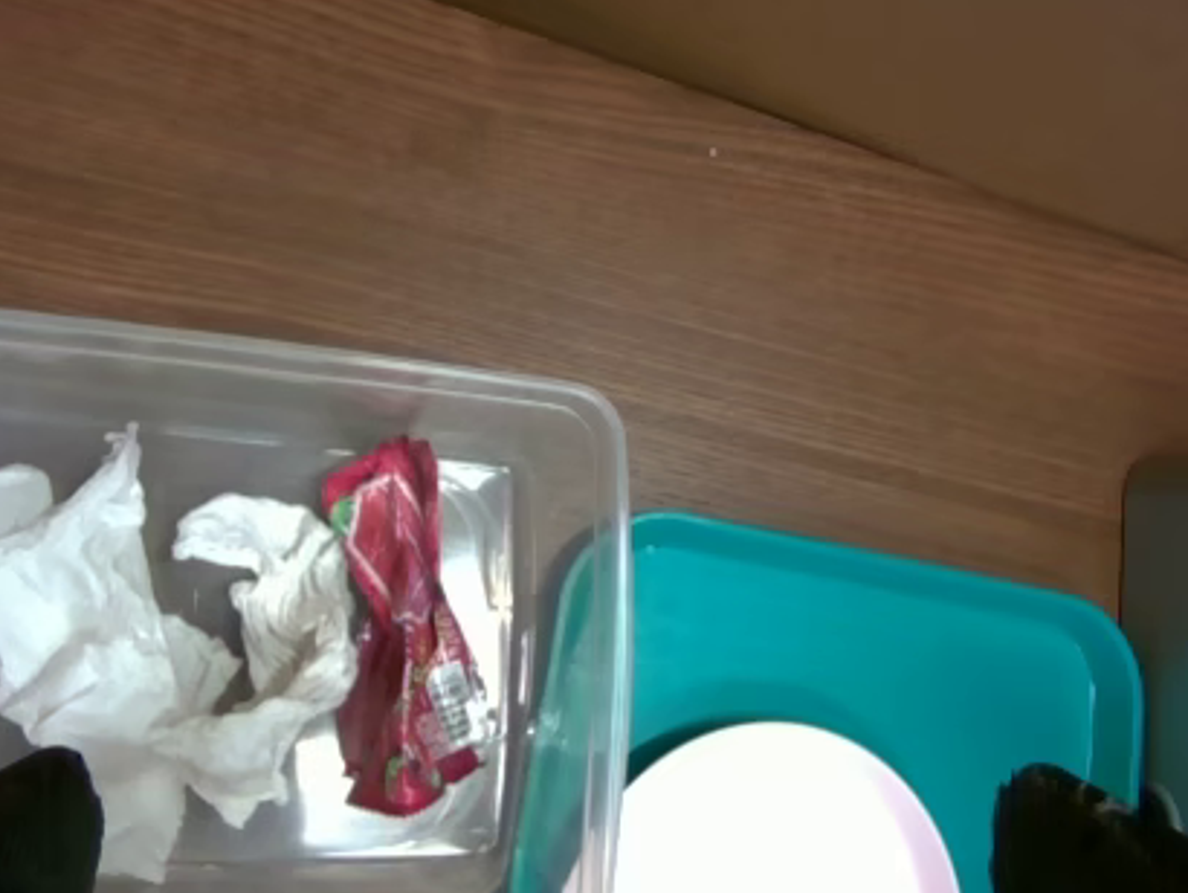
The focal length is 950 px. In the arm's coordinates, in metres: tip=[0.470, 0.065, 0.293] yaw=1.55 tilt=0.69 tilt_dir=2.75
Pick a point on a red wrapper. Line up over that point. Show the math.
Red wrapper: pixel (410, 717)
Going straight down, the gripper lands at: (346, 681)
Offset right in the picture ≈ 0.023 m
Offset up in the picture ≈ -0.013 m
Picture right, in the arm's axes = (cos(yaw), sin(yaw)) = (cos(1.55), sin(1.55)) = (0.021, 1.000)
Picture up, in the arm's axes = (-sin(yaw), cos(yaw)) = (-1.000, 0.021)
Move = offset right · picture right + offset up · picture up = 0.023 · (0.021, 1.000) + (-0.013) · (-1.000, 0.021) = (0.013, 0.023) m
New position = tip + move = (0.470, 0.065) + (0.013, 0.023) = (0.483, 0.088) m
Length of the move = √(0.013² + 0.023²) = 0.026 m
Lined up before moving (within 0.02 m)? 0.026 ≥ 0.02, so no
